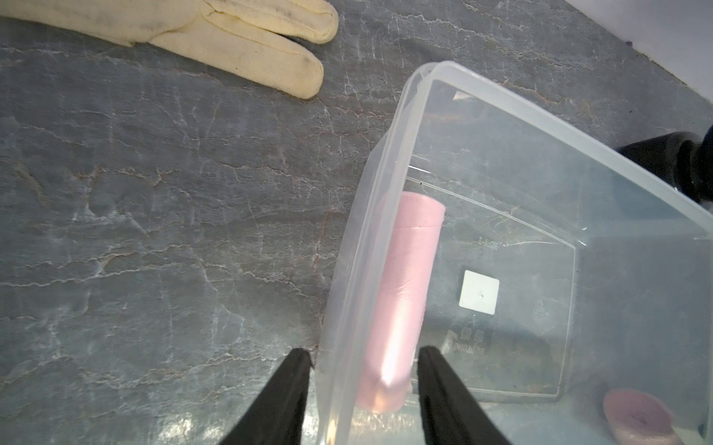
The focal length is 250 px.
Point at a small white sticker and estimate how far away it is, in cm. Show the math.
Pixel: (479, 291)
Edge pixels: (475, 310), (483, 275)
Size in the image = √((483 − 475)² + (310 − 275)²) = 36 px
Real size ≈ 3.1 cm
Distance from the camera = focal length × real size ÷ size in the image = 250 × 3.1 ÷ 36 = 21.5 cm
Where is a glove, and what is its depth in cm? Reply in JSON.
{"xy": [219, 33], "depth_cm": 16.2}
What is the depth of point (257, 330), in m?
0.17
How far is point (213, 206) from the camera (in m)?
0.16
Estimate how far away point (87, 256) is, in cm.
14.3
